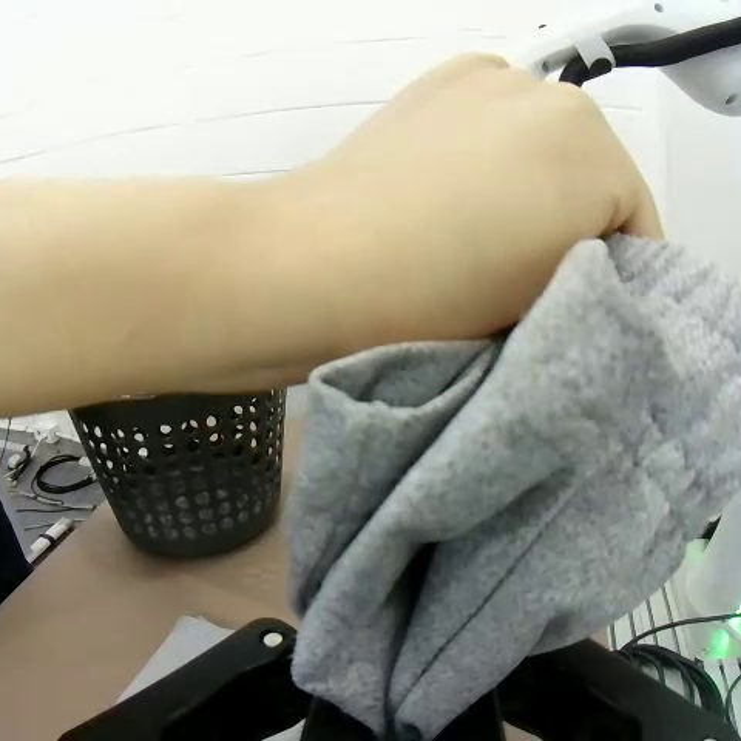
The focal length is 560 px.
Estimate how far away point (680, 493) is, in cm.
6.8
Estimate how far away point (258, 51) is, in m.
1.515
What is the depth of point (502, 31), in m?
1.311
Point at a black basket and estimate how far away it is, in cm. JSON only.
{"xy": [187, 466], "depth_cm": 50.8}
